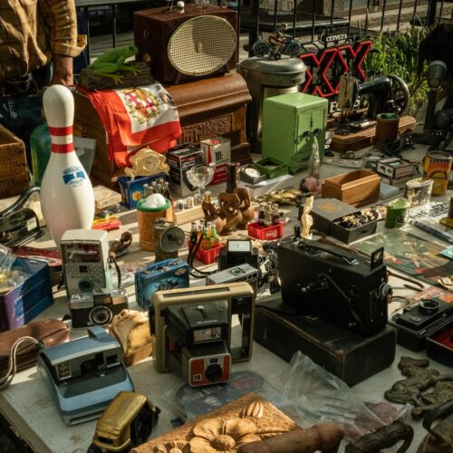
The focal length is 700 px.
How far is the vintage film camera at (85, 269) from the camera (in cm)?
235.5
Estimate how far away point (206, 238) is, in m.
2.764
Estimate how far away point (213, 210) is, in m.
2.936
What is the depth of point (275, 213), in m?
2.963
